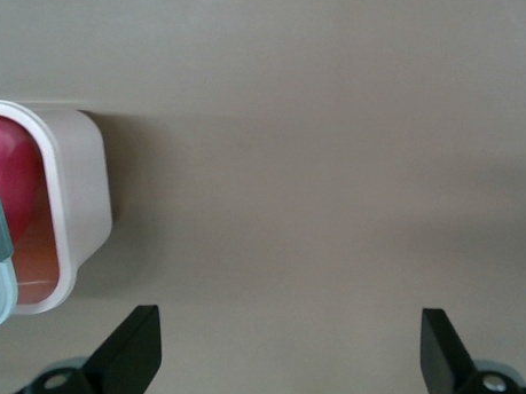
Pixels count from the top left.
1. Along the gripper's forward direction, how far do the fingertips have left to the box seen at (84, 191)? A rough figure will do.
35cm
2. the move, not forward, that aims the claw at the pink toy seen at (7, 174)? A rough figure will do.
30cm left and 1cm up
3. which way to nudge the arm for the box seen at (84, 191), left or right
Left
4. I'd like the distance from the camera to the pink toy seen at (7, 174). A rough figure will do.
44cm
